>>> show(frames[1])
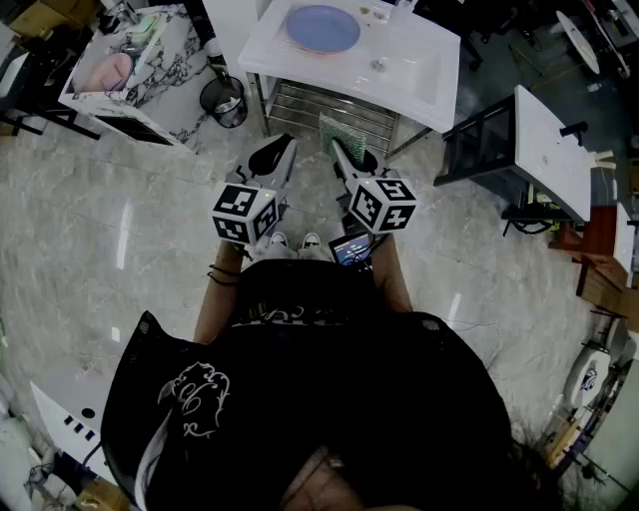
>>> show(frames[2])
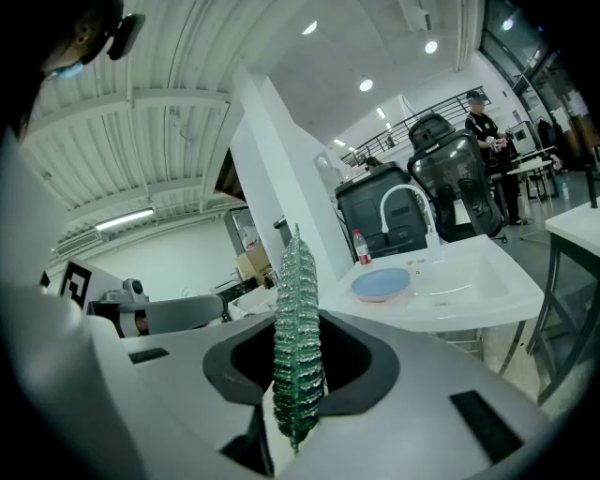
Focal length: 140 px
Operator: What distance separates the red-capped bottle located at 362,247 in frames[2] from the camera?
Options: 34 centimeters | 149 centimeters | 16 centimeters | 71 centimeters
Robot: 71 centimeters
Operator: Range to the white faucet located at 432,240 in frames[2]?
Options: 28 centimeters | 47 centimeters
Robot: 47 centimeters
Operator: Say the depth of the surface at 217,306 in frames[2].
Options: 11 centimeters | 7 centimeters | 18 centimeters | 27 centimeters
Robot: 11 centimeters
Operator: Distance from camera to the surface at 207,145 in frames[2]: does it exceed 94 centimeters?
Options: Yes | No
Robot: Yes
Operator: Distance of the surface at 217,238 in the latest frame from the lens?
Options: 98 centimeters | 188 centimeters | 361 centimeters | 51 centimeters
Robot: 361 centimeters
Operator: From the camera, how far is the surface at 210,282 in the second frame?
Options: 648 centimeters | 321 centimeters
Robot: 321 centimeters
